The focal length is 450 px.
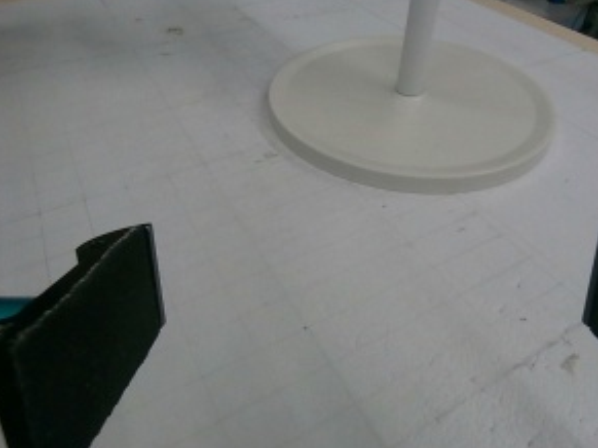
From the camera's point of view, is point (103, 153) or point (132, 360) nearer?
point (132, 360)

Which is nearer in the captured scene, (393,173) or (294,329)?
(294,329)

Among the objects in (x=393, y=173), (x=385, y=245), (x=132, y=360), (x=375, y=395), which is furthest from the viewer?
(x=393, y=173)

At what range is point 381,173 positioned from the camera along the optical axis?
0.842 ft

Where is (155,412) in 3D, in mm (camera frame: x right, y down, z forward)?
(-53, 70, 169)

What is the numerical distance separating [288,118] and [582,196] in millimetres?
188

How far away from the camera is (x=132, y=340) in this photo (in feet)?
0.25

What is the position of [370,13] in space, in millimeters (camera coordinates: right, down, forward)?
(78, -227, 475)

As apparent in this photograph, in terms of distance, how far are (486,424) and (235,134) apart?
22.7cm

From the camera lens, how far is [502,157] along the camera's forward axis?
265 millimetres

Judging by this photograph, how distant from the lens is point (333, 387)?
0.17 m

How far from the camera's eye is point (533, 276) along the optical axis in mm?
210

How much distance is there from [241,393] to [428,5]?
255 millimetres

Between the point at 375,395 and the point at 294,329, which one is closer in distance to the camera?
the point at 375,395

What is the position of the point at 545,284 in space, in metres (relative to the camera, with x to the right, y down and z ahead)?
(0.118, 0.029, 0.207)

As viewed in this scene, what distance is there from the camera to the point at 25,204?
25.8 cm

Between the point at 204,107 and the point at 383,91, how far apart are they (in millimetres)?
132

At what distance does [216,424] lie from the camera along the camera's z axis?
165 millimetres

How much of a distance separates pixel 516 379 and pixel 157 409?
14.0 cm

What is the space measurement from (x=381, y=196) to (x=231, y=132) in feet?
0.38

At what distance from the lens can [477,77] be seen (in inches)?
13.45

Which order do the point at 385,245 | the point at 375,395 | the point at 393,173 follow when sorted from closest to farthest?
the point at 375,395, the point at 385,245, the point at 393,173

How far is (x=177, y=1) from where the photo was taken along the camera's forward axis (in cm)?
50.7
